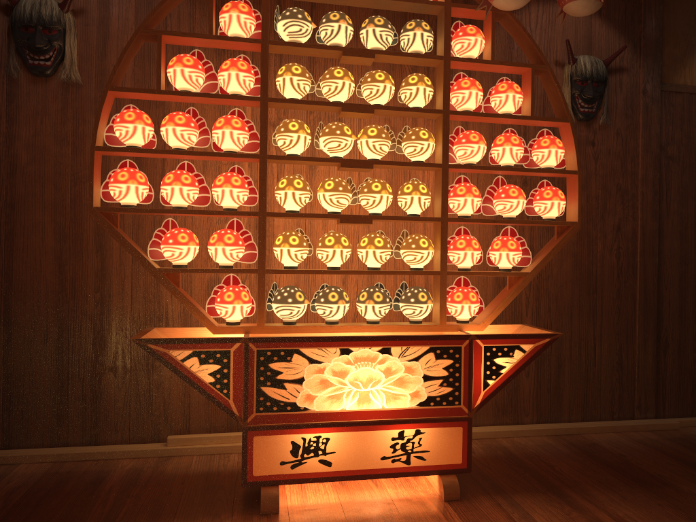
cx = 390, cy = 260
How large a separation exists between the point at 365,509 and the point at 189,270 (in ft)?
3.59

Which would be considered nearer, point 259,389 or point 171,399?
point 259,389

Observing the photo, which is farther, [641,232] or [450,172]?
[641,232]

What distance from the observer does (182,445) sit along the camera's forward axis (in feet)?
9.02

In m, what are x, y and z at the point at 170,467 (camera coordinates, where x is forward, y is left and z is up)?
(2.58, 0.94, -0.89)

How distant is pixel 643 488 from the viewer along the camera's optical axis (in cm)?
243

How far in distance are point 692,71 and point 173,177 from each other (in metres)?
2.89

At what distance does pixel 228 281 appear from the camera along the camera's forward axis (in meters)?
2.40

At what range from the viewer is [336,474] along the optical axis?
225 centimetres

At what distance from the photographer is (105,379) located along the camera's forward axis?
2774 mm

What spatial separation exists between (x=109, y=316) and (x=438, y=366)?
156 centimetres

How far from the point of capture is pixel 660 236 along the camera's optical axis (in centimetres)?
339

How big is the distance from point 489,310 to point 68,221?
6.35 feet

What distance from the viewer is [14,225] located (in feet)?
8.82

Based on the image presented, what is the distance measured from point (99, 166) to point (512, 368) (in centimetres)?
176

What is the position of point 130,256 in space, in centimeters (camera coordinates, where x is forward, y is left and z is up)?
(279, 121, 2)

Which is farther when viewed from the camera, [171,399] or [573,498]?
[171,399]

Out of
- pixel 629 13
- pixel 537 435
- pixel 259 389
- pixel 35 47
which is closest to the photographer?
pixel 259 389

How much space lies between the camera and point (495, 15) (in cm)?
254

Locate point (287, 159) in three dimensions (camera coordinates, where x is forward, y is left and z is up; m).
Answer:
(2.33, 0.40, 0.39)

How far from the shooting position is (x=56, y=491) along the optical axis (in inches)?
90.9

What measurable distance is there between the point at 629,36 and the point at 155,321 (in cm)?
292

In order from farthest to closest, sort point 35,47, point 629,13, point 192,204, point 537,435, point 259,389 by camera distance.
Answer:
1. point 629,13
2. point 537,435
3. point 35,47
4. point 192,204
5. point 259,389
